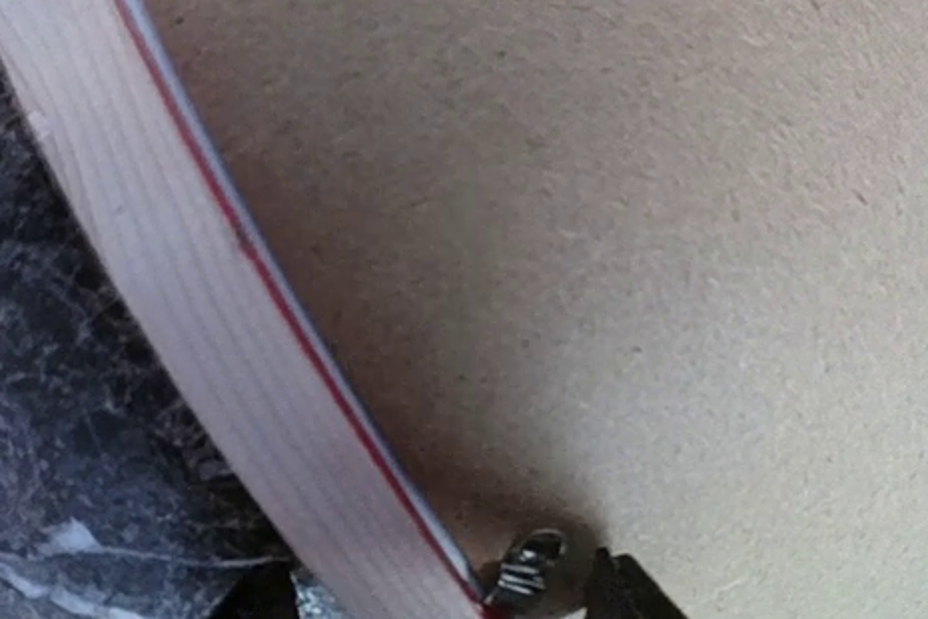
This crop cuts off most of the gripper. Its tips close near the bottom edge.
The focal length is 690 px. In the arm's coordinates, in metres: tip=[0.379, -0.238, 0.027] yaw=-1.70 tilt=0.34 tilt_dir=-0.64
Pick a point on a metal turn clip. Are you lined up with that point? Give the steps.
Metal turn clip: at (527, 562)
Spot straight below the gripper: (442, 593)
Offset right in the image ≈ 0.013 m
Offset up in the image ≈ 0.005 m
Image right, in the arm's axes = (cos(yaw), sin(yaw)) = (cos(-1.70), sin(-1.70)) = (-0.129, -0.992)
Image up, in the arm's axes = (-sin(yaw), cos(yaw)) = (0.992, -0.129)
Move = offset right * image right + offset up * image up = 0.013 * (-0.129, -0.992) + 0.005 * (0.992, -0.129) = (0.003, -0.014) m
Goal = tip + move = (0.379, -0.238) + (0.003, -0.014) = (0.382, -0.252) m
Length of the move = sqrt(0.003^2 + (-0.014)^2) = 0.014 m
Lined up (within 0.02 m)? 0.014 < 0.02, so yes
